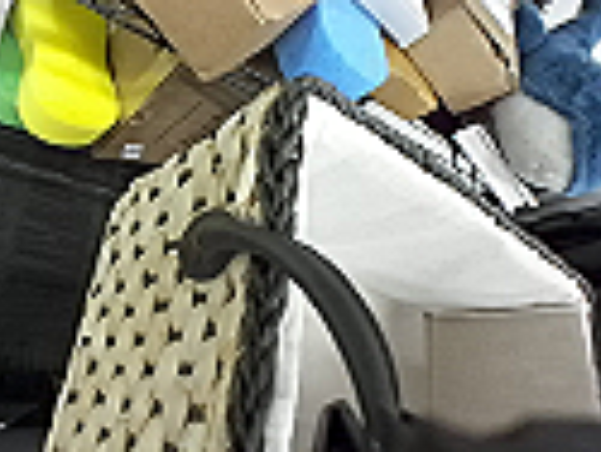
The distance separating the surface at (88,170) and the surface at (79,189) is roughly 4.9 cm.
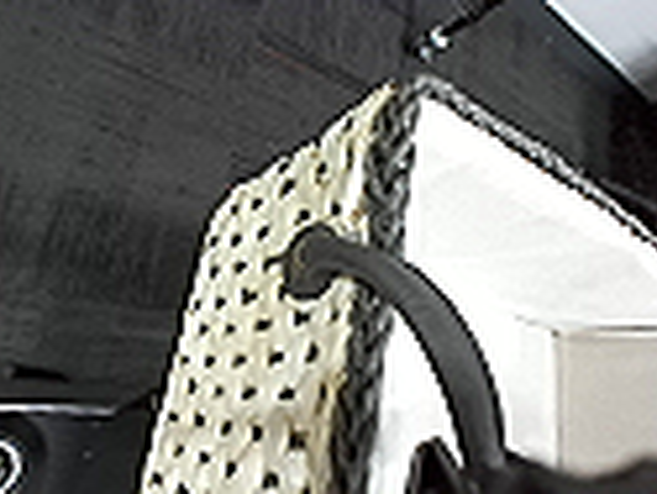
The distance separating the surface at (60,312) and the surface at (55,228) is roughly 12.8 cm.
